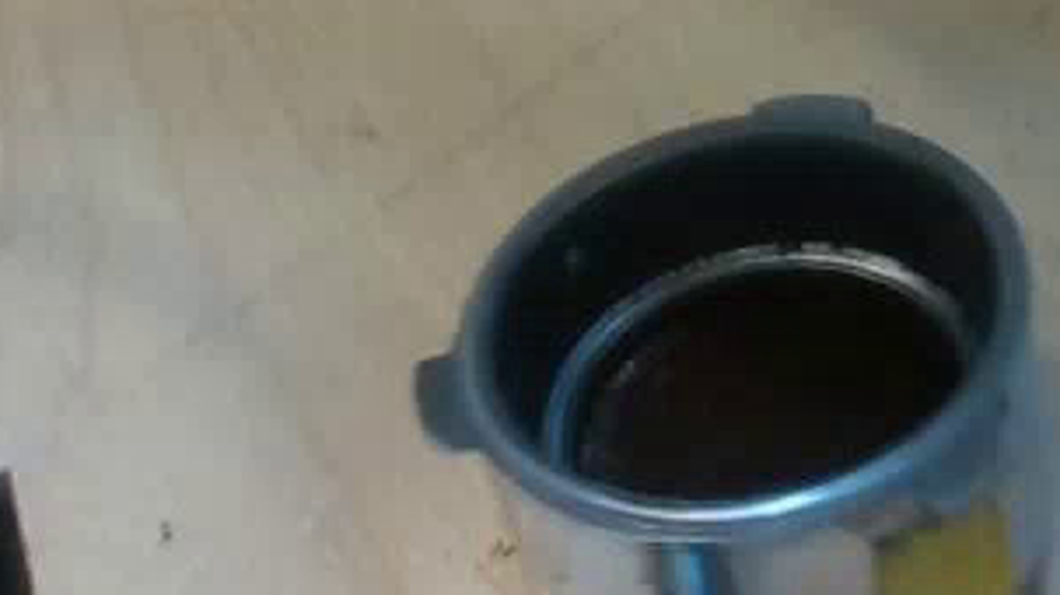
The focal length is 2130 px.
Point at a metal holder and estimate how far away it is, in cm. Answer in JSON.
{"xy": [778, 561], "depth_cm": 20.1}
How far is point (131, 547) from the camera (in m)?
0.251
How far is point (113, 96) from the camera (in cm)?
30.5
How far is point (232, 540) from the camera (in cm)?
25.1
